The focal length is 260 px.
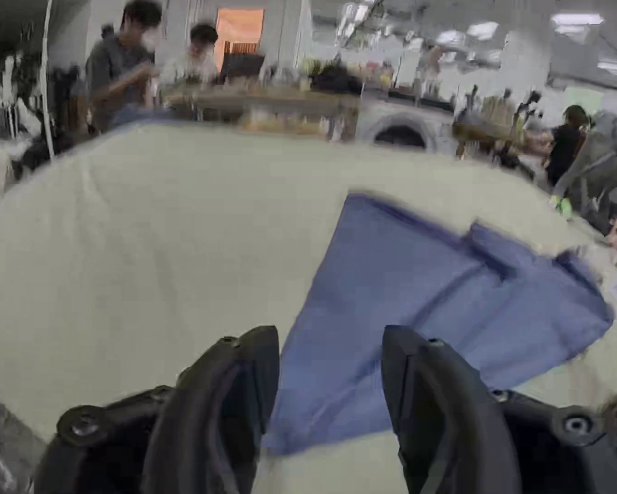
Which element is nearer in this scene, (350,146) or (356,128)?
(350,146)

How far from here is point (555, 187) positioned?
3.289 feet

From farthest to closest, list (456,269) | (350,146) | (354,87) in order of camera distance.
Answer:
(354,87) > (350,146) > (456,269)

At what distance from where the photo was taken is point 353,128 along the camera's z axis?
132.1cm

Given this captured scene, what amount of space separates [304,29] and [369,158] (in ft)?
22.059

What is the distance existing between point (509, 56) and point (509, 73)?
47.5 cm

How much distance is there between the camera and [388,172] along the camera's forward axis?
0.735 metres

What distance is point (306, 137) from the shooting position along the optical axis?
97.8 cm

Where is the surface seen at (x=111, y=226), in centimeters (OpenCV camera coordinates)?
(-31.9, -2.2, 34.4)

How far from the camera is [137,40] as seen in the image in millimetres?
954

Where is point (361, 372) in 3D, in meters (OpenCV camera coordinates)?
(0.049, 0.124, 0.235)

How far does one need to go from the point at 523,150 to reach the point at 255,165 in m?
1.756

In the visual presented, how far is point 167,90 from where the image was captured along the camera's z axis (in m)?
0.938

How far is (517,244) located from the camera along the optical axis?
427 mm

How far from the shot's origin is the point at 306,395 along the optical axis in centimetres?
21.2

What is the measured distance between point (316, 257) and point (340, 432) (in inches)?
9.15

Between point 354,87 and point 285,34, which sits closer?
point 354,87

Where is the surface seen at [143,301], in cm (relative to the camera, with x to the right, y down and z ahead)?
(-18.9, 6.7, 26.0)

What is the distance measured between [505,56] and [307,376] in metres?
7.821

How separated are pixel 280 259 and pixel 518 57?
292.85 inches

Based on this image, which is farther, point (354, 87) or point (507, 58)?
point (507, 58)

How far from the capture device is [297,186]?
56.0 cm

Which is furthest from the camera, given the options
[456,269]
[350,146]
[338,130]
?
[338,130]
